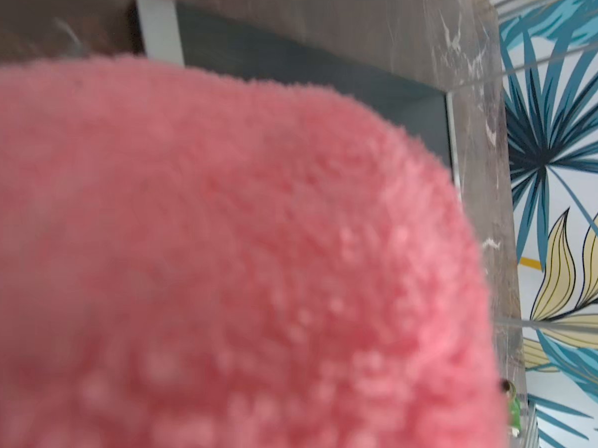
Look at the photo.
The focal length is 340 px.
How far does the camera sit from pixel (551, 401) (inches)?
27.4in
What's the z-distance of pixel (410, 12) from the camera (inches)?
11.5in
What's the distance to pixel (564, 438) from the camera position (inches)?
27.2in
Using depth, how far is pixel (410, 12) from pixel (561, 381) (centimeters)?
74.2cm
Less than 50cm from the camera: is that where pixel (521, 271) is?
nope
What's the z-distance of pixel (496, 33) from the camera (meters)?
0.570m
